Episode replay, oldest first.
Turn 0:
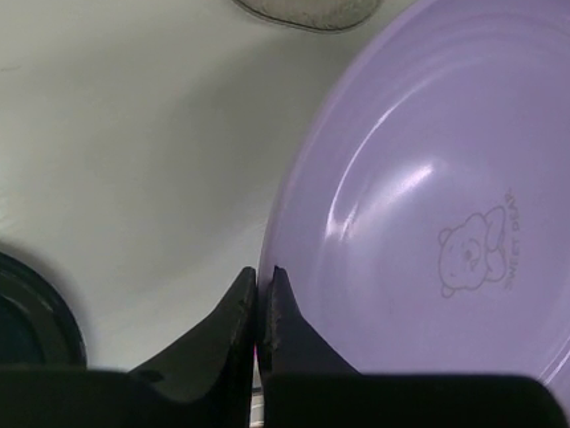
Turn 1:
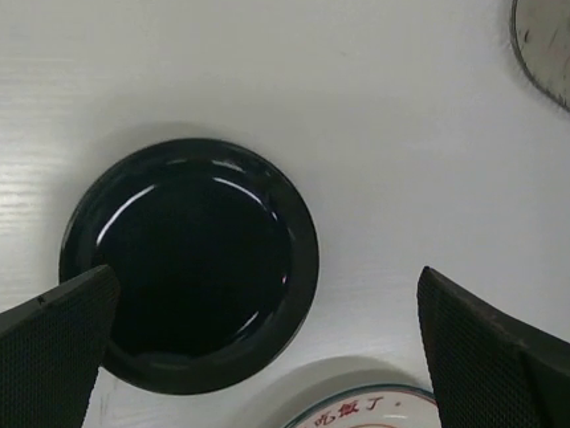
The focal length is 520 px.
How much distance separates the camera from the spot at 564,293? ~0.415 m
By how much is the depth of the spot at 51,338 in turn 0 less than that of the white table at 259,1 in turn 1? 0.042 m
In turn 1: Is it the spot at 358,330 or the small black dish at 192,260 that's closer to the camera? the small black dish at 192,260
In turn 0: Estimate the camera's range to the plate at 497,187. ~0.187 m
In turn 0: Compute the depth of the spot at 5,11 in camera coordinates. ~0.266 m
